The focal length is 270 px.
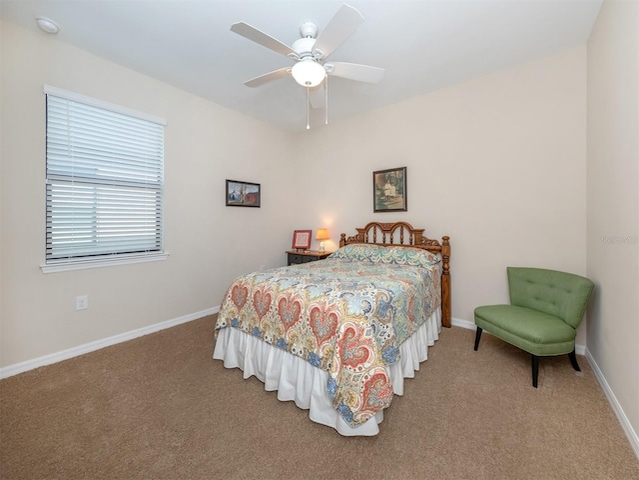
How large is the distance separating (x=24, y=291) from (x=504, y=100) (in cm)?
475

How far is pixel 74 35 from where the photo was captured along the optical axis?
2266mm

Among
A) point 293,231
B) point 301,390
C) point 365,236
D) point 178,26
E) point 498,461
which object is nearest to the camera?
point 498,461

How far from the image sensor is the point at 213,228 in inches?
140

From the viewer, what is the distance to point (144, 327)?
9.60ft

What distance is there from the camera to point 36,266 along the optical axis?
2260 millimetres

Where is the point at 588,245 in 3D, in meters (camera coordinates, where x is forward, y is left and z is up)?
(2.38, -2.37, -0.05)

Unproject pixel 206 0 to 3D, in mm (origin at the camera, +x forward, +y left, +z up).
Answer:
(1930, 808, 1705)

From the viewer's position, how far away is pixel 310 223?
454 cm

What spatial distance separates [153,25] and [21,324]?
2.64 m

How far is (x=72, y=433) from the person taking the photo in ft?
5.10

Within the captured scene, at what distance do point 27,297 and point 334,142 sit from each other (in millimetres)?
3831

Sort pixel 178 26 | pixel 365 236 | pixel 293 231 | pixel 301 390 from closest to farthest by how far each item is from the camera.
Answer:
pixel 301 390
pixel 178 26
pixel 365 236
pixel 293 231

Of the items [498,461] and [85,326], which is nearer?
[498,461]

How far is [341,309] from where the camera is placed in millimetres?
1641

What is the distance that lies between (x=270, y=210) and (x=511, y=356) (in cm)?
347

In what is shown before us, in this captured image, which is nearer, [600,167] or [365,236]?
[600,167]

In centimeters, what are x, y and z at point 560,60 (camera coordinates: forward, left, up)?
(251, -224, 166)

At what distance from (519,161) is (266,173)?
3220mm

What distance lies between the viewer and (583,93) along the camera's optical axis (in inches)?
95.6

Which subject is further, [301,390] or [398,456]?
[301,390]

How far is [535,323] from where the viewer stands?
2105mm

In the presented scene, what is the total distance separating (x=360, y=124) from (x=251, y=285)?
2.88 m
